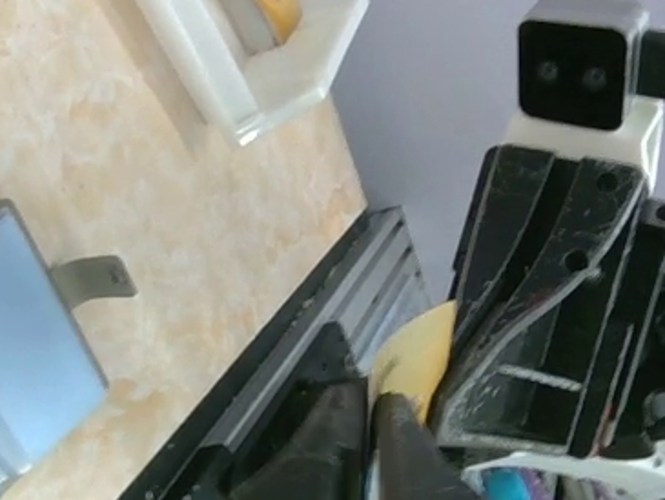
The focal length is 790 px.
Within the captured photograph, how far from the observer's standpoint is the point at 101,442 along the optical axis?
38.8 cm

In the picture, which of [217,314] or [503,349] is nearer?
[503,349]

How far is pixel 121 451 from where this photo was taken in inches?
15.71

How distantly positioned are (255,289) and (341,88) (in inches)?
11.94

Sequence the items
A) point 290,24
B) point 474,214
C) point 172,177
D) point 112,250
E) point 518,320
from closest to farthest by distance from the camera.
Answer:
1. point 518,320
2. point 474,214
3. point 112,250
4. point 172,177
5. point 290,24

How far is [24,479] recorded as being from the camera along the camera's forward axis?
34.4 centimetres

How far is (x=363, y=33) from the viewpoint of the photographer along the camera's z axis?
2.450 feet

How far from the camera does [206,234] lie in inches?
19.79

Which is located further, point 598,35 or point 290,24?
point 290,24

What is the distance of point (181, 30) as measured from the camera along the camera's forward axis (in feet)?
1.50

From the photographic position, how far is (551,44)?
283 mm

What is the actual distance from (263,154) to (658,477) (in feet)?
1.16

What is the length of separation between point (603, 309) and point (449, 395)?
7.9 centimetres

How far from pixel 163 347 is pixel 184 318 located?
0.094 feet

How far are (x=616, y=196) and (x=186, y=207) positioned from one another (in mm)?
293

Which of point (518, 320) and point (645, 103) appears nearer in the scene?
point (518, 320)

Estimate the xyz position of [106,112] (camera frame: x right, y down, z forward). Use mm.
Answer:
(-122, -74, 439)

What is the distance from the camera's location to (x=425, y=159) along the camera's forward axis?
78.4 centimetres

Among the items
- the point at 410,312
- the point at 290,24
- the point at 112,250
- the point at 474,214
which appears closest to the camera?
the point at 474,214

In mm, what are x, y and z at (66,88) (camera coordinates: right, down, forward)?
(-136, -82, 415)

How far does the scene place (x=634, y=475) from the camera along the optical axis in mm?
498

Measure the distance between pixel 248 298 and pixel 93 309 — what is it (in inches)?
5.77

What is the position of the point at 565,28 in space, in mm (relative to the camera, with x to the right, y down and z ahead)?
(82, -77, 277)
